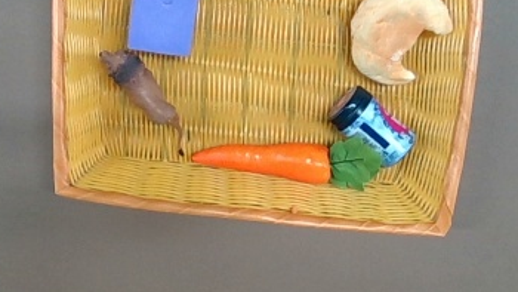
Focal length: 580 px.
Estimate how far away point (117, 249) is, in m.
0.632
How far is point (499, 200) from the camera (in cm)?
60.9
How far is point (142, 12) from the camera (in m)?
0.528
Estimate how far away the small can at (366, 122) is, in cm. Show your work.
Real span ≈ 8.3 cm
Opposite edges: (341, 99), (403, 156)
Apparent span = √((403 − 341)² + (156 − 99)²) = 84 px
Distance from the camera = focal length × real span / apparent span = 580 × 8.3 / 84 = 57.3 cm
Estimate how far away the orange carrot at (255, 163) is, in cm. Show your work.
Real span ≈ 13.3 cm
Opposite edges: (200, 163), (329, 163)
Apparent span = 329 − 200 = 129 px
Distance from the camera = focal length × real span / apparent span = 580 × 13.3 / 129 = 59.8 cm
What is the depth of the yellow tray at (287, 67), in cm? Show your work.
Real span ≈ 39.3 cm
Opposite edges: (53, 46), (474, 85)
Apparent span = √((474 − 53)² + (85 − 46)²) = 423 px
Distance from the camera = focal length × real span / apparent span = 580 × 39.3 / 423 = 53.9 cm
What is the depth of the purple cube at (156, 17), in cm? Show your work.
Real span ≈ 5.9 cm
Opposite edges: (131, 14), (194, 22)
Apparent span = √((194 − 131)² + (22 − 14)²) = 64 px
Distance from the camera = focal length × real span / apparent span = 580 × 5.9 / 64 = 53.5 cm
